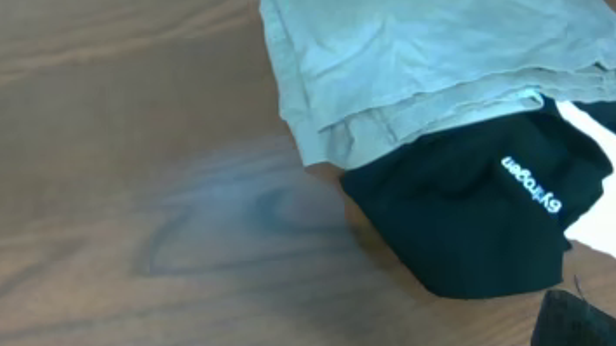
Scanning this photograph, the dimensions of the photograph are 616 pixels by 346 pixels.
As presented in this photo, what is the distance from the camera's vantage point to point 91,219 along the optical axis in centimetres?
43.0

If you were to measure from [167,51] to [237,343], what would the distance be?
274mm

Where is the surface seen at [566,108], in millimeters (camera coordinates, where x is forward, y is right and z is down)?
(414, 182, -46)

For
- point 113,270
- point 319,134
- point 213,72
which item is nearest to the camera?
point 113,270

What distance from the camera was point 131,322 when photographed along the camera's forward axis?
39.3 cm

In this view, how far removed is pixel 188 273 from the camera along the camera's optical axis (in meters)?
0.412

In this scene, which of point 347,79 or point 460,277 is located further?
point 347,79

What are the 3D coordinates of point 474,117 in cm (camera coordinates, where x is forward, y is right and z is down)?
(39.9, 11.3, -3.9)

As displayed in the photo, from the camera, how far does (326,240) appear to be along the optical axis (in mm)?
428

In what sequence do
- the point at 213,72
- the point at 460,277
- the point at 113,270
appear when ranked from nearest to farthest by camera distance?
the point at 460,277 < the point at 113,270 < the point at 213,72

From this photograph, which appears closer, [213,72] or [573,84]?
[573,84]

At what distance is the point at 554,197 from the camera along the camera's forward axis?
386 millimetres

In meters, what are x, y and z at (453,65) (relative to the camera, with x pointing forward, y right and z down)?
(0.413, 0.104, -0.078)

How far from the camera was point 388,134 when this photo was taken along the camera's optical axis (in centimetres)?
41.1

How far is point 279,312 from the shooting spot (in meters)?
0.401

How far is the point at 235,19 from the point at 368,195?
0.238 meters

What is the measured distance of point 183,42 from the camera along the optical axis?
0.522m

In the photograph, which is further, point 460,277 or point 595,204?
point 595,204

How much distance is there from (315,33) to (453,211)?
177mm

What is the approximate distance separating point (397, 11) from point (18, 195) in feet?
1.105

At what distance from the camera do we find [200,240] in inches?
16.72

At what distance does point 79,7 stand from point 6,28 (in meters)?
0.075

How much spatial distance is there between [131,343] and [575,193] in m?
0.310
